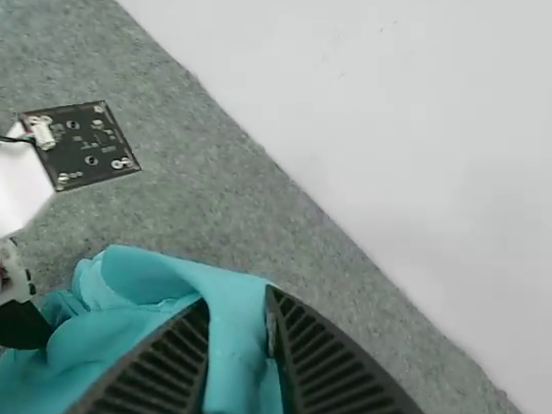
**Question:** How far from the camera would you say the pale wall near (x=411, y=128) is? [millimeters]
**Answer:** 407 mm.

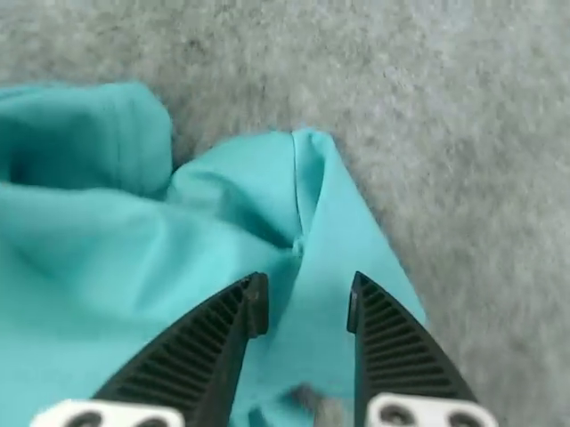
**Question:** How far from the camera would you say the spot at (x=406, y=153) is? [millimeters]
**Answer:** 178 mm.

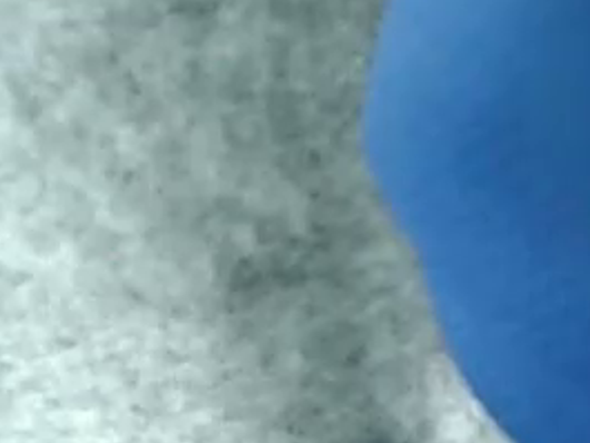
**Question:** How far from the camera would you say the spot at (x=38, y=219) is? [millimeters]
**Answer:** 120 mm.

